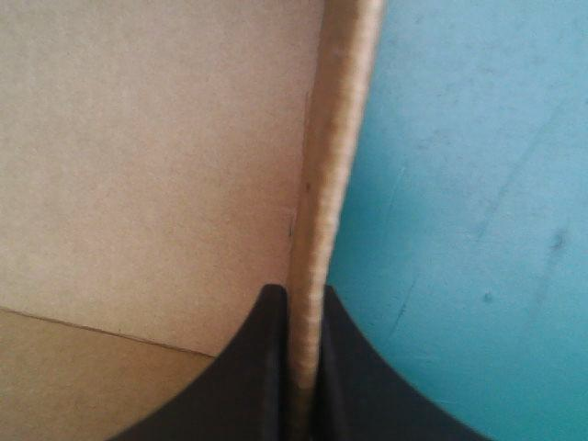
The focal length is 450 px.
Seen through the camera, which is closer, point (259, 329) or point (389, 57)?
point (259, 329)

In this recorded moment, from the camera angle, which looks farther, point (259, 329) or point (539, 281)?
point (539, 281)

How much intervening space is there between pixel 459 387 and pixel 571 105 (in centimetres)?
12.9

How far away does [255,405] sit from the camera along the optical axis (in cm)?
6.8

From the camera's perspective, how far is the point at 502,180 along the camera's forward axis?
0.191 metres

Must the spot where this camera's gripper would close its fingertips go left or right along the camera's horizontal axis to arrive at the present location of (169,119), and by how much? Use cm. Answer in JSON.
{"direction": "left", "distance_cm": 5.1}

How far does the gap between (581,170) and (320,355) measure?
0.509 ft

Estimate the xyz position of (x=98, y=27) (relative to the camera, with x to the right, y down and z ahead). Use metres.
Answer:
(-0.076, -0.068, 0.180)

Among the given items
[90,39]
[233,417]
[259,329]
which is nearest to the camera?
[233,417]

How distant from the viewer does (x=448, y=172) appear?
0.633 feet

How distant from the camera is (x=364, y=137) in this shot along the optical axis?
7.69 inches

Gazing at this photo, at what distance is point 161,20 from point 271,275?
0.358 feet

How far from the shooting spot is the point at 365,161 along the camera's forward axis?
0.197 meters

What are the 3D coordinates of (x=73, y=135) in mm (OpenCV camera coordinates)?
(-89, -26, 186)

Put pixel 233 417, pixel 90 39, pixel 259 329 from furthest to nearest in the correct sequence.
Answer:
pixel 90 39, pixel 259 329, pixel 233 417

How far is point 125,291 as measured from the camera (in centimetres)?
19.6

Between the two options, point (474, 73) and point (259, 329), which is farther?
point (474, 73)

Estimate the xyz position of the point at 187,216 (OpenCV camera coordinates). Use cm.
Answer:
(-4.4, 0.7, 18.8)

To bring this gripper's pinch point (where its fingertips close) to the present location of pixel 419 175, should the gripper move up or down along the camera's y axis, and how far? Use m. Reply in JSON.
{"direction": "up", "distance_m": 0.043}

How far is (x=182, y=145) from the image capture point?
18.3cm

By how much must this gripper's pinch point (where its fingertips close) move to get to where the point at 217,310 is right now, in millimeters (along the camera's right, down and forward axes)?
(-33, 15, 71)

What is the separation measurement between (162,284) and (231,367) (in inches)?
4.85

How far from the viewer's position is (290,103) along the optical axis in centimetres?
17.8

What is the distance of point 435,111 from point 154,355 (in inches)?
6.15

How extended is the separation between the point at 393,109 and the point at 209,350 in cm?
12.9

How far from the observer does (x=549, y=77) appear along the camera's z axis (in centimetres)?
18.3

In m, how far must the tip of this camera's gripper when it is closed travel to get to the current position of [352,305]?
0.089
